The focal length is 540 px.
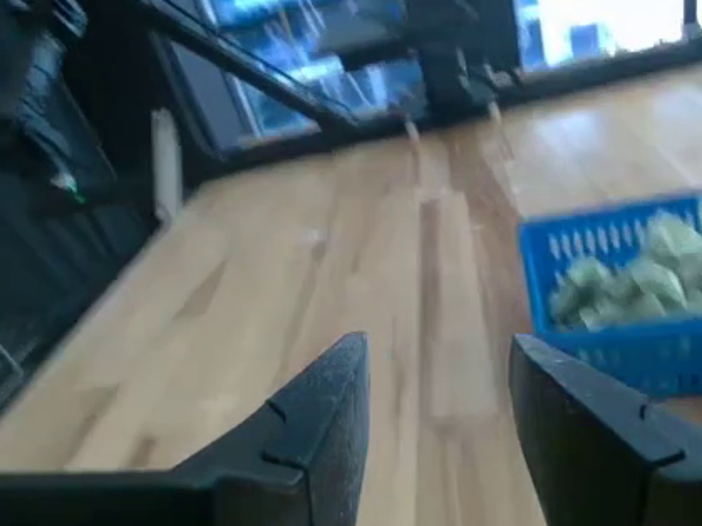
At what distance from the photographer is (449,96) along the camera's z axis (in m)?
0.700

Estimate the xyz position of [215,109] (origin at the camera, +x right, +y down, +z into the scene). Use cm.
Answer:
(-19.4, -22.1, 80.4)

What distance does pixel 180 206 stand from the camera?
728 mm

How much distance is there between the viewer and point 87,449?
0.360 meters

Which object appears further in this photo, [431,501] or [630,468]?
[431,501]

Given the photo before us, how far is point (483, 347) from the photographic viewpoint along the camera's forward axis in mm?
331

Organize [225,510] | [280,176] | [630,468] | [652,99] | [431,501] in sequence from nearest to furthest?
[225,510]
[630,468]
[431,501]
[652,99]
[280,176]

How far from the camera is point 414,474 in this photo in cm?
26.7

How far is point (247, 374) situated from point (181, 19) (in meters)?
0.516

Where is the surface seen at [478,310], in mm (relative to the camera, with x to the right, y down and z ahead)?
(87, 32, 364)

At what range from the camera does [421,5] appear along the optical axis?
2.114 ft

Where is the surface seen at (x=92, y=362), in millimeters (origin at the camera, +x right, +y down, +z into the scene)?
(-206, 80, 455)

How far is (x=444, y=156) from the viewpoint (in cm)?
62.7

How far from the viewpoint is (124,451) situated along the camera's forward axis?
0.349 metres

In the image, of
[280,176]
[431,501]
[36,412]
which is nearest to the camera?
[431,501]

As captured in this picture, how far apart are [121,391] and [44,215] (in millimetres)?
601

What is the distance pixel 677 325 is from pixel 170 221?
608 millimetres

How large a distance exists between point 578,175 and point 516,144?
0.388ft

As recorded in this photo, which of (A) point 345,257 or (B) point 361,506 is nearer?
(B) point 361,506

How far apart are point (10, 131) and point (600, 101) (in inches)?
30.79

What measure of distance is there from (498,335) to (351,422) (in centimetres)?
27.0

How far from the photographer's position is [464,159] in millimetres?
600

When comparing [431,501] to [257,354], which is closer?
[431,501]
